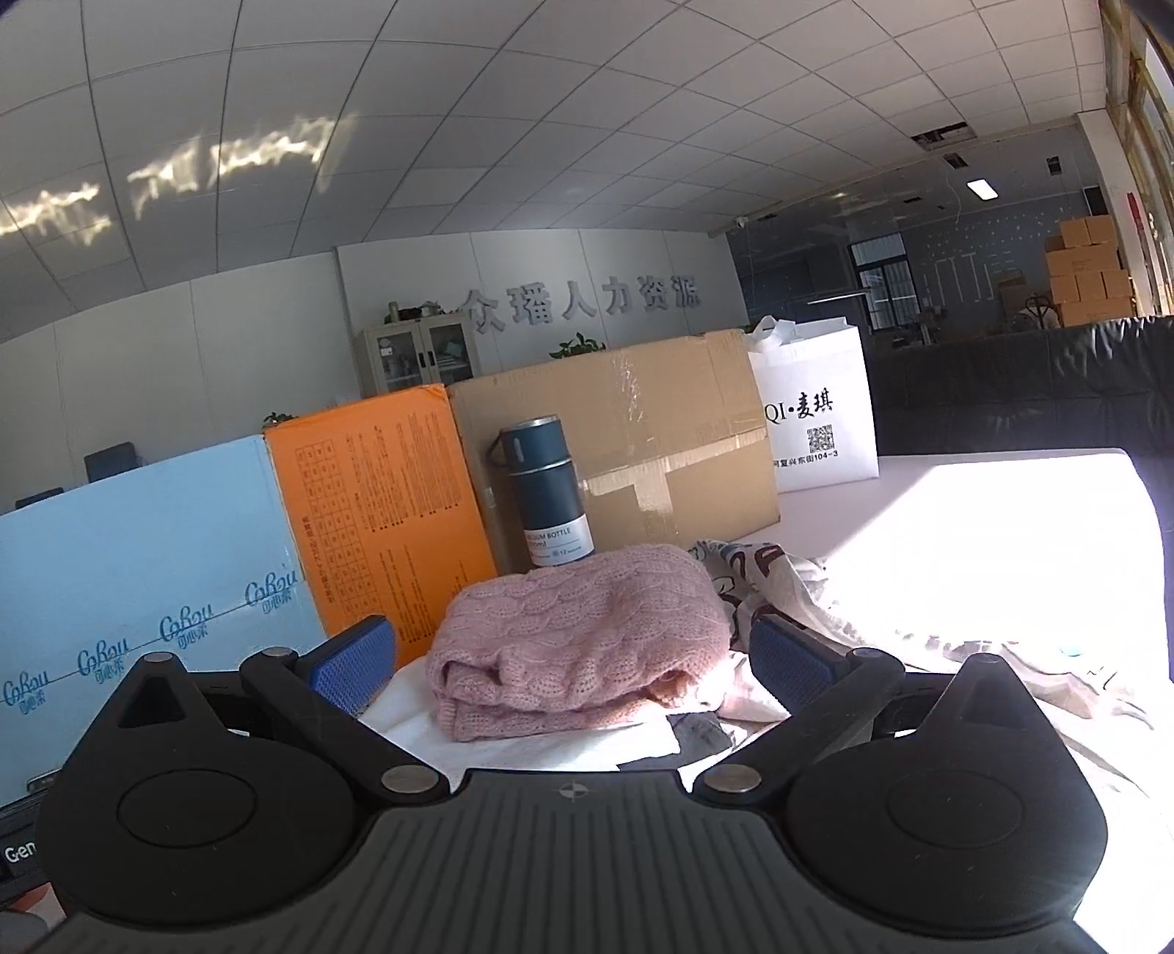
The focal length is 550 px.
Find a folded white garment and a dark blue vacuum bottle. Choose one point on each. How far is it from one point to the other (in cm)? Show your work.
Folded white garment: pixel (544, 742), depth ~ 32.5 cm
Dark blue vacuum bottle: pixel (547, 492), depth ~ 54.7 cm
Offset across the image ~ 15.8 cm
Depth offset = 54.7 - 32.5 = 22.2 cm
Distance = sqrt(offset across the image**2 + depth offset**2) = sqrt(15.8**2 + 22.2**2) = 27.2 cm
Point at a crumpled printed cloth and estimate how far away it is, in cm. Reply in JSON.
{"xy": [793, 588], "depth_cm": 35.8}
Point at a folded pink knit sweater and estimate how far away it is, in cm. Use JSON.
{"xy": [580, 639], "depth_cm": 36.4}
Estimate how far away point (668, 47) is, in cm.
212.5
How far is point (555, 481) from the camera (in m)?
0.55
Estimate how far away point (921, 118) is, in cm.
292.0
